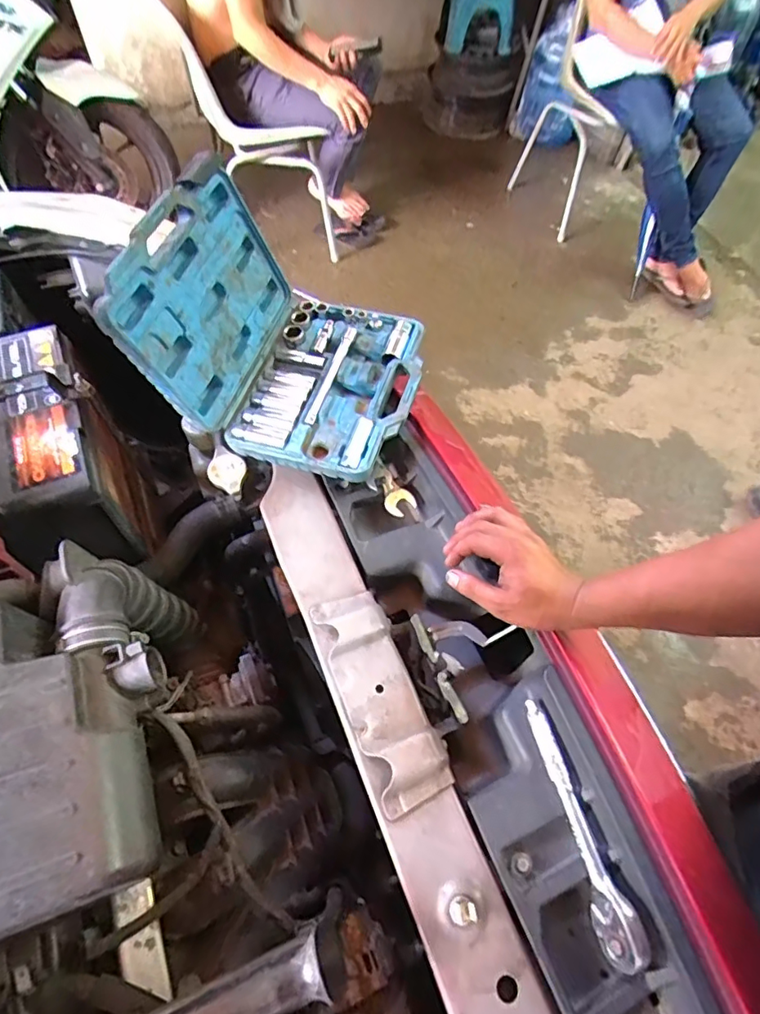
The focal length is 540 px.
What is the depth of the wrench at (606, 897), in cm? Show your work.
Edges: (527, 699), (637, 974)
Actual size across the line of sight ≈ 24.7 cm
Size in the image = √((637 - 527)² + (974 - 699)²) = 296 px
Distance from the camera = focal length × actual size / size in the image = 540 × 24.7 / 296 = 45.1 cm
